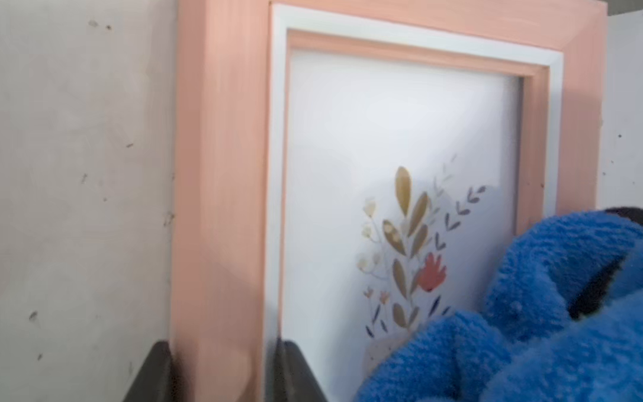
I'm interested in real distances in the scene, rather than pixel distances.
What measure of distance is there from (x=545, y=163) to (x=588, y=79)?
0.034m

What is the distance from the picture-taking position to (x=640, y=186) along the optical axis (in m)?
0.219

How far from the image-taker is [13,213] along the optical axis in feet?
0.246

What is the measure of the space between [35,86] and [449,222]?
125 mm

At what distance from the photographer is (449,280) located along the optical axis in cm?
14.6

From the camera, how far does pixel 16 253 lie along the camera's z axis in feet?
0.253

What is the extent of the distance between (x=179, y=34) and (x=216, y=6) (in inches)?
0.65

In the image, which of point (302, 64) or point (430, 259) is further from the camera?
point (430, 259)

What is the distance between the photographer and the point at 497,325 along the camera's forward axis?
0.457ft

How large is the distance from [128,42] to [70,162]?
0.029m

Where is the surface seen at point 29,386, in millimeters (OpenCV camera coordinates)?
(-66, 39, 84)

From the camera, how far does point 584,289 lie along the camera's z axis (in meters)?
0.140

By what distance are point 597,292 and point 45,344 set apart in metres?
0.148

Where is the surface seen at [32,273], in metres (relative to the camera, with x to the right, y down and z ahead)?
(-0.064, 0.016, 0.080)

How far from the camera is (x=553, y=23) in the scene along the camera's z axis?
13.9 centimetres

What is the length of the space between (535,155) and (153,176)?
0.418ft

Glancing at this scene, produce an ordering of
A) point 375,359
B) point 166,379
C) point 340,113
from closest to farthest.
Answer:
point 166,379 → point 340,113 → point 375,359

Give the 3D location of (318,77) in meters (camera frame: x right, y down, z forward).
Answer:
(-0.001, -0.031, 0.104)

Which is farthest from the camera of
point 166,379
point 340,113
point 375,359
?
point 375,359

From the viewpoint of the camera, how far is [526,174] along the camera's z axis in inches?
6.17

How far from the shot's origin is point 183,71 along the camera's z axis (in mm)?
85
